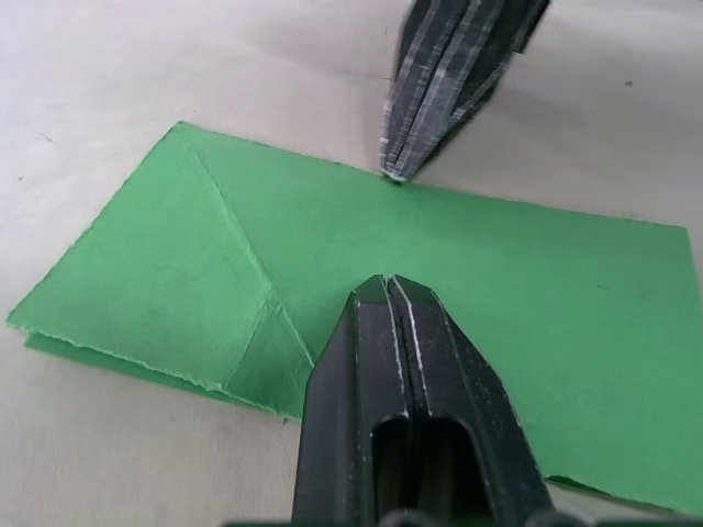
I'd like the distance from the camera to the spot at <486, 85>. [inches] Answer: 4.2
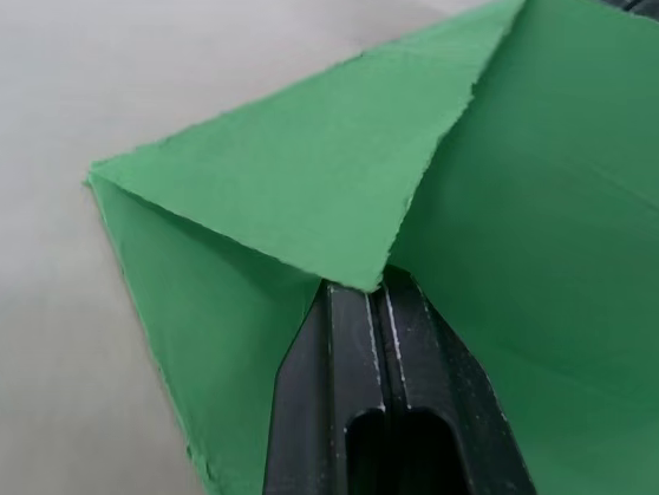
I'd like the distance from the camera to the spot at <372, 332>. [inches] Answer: 2.6
